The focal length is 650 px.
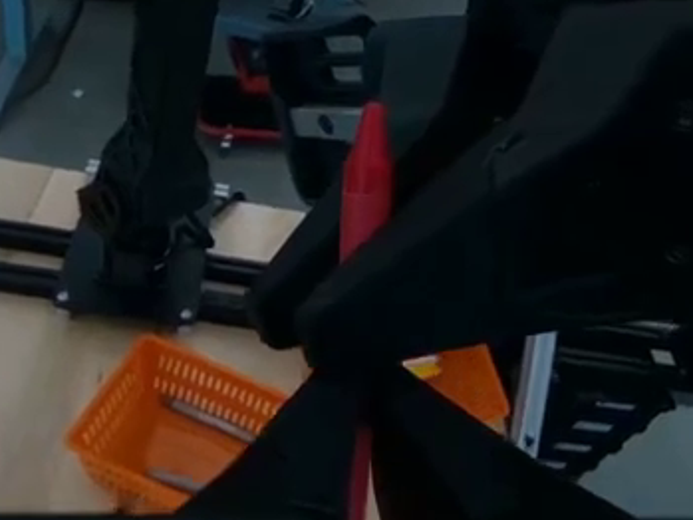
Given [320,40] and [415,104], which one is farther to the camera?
[320,40]

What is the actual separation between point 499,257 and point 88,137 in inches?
87.51

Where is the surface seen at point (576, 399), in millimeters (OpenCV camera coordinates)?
(246, 151, 697)

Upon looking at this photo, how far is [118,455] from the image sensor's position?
474 mm

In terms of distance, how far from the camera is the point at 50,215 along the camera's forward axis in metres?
0.641

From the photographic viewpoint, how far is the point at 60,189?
0.672m

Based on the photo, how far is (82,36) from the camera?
8.441ft

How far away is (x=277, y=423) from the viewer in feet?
0.261

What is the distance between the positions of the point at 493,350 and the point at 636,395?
7.64 inches

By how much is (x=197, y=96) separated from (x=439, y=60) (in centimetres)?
34.6

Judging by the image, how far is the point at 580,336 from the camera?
2.319ft

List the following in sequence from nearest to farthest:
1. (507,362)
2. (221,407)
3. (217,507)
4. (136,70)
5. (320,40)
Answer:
(217,507) < (320,40) < (136,70) < (221,407) < (507,362)

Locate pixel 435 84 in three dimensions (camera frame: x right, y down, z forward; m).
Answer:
(0.020, -0.039, 0.146)

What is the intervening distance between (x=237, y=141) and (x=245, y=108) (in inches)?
4.81

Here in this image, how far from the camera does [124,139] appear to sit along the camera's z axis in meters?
0.493

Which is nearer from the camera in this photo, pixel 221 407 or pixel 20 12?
pixel 221 407

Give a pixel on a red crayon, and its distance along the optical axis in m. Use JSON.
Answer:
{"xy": [364, 221], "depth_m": 0.112}

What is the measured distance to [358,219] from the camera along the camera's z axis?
0.112m
